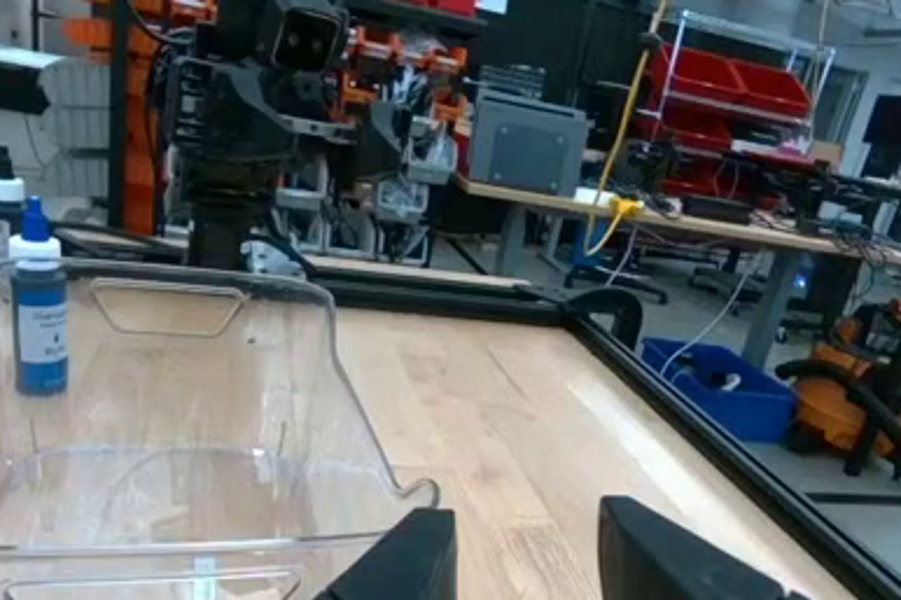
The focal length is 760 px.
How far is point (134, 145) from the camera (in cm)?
242.3
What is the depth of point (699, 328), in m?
3.901
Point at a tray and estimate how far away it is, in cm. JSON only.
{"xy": [94, 531], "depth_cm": 35.5}
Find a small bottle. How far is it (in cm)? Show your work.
Pixel: (38, 276)
Edges: (32, 197), (45, 395)
Size in pixels = √((45 - 32)² + (395 - 197)²) = 198 px
Actual size ≈ 11.9 cm
Distance = focal length · actual size / size in pixels = 760 · 11.9 / 198 = 45.7 cm
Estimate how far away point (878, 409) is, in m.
2.607
